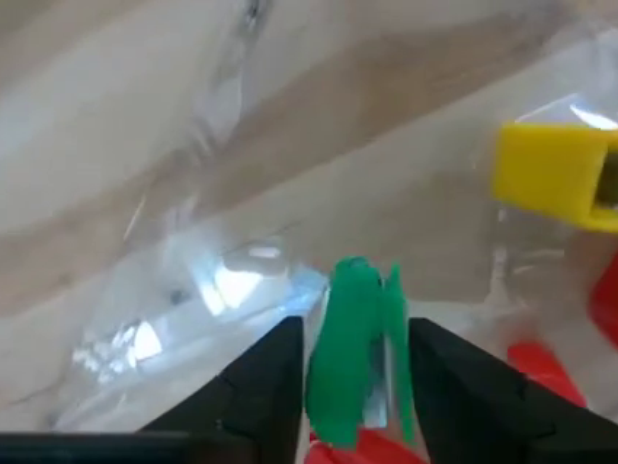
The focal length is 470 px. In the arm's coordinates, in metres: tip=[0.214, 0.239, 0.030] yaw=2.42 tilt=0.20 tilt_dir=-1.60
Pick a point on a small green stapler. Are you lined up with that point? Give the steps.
Small green stapler: pixel (354, 349)
Where the gripper would land: (356, 348)
Gap right in the image ≈ 0.000 m
Gap up in the image ≈ 0.003 m
Image right, in the arm's axes = (cos(yaw), sin(yaw)) = (cos(2.42), sin(2.42)) = (-0.751, 0.661)
Image up, in the arm's axes = (-sin(yaw), cos(yaw)) = (-0.661, -0.751)
Move = gap right × image right + gap up × image up = 0.000 × (-0.751, 0.661) + 0.003 × (-0.661, -0.751) = (-0.002, -0.002) m
Target = tip + move = (0.214, 0.239) + (-0.002, -0.002) = (0.212, 0.237) m
Length of the move = √((-0.002)² + (-0.002)²) = 0.003 m
Lined up (within 0.02 m)? 0.003 < 0.02, so yes
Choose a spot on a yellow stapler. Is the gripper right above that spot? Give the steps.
Yellow stapler: pixel (586, 176)
Where the gripper would land: (356, 348)
Gap right in the image ≈ 0.041 m
Gap up in the image ≈ 0.039 m
Image right, in the arm's axes = (cos(yaw), sin(yaw)) = (cos(2.42), sin(2.42)) = (-0.751, 0.661)
Image up, in the arm's axes = (-sin(yaw), cos(yaw)) = (-0.661, -0.751)
Move = gap right × image right + gap up × image up = 0.041 × (-0.751, 0.661) + 0.039 × (-0.661, -0.751) = (-0.057, -0.002) m
Target = tip + move = (0.214, 0.239) + (-0.057, -0.002) = (0.157, 0.237) m
Length of the move = √((-0.057)² + (-0.002)²) = 0.057 m
Lined up (within 0.02 m)? 0.057 ≥ 0.02, so no
